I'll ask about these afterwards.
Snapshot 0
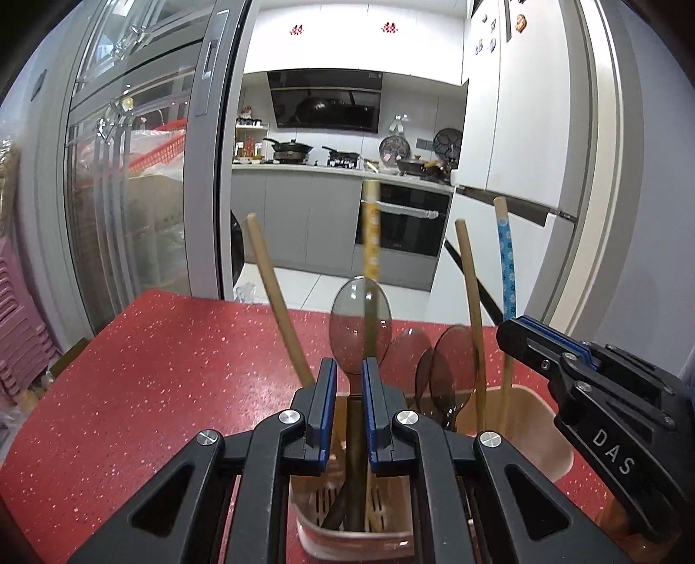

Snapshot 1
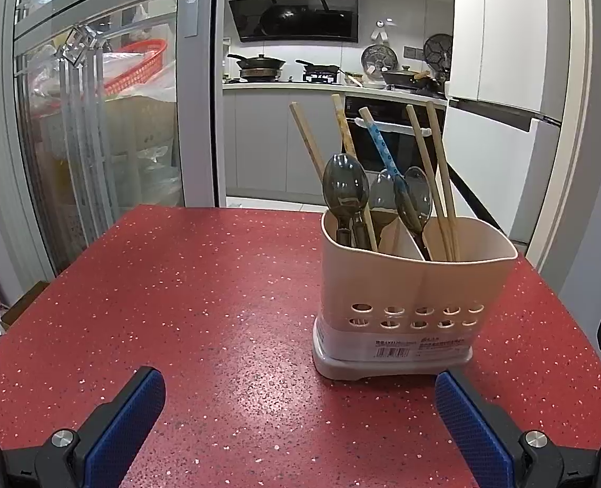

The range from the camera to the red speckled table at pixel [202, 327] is 12.7 inches.
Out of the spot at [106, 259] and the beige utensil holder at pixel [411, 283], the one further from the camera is the spot at [106, 259].
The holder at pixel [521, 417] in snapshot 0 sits 5.7 inches from the camera.
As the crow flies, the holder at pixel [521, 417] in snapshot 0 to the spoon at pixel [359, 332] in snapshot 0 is 5.2 inches.
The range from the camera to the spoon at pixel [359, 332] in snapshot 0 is 5.2 inches.
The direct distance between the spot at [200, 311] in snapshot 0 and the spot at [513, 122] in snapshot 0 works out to 35.7 inches.
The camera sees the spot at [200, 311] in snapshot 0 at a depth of 16.4 inches.
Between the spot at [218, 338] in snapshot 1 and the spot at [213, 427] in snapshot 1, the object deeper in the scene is the spot at [218, 338] in snapshot 1.
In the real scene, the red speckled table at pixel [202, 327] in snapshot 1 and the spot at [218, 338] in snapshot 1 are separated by 1.0 inches, point to point.
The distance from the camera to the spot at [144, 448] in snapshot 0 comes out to 7.0 inches.
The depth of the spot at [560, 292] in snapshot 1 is 18.4 inches.
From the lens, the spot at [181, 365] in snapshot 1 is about 10.8 inches away.
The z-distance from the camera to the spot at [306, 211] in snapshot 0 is 70.6 inches.
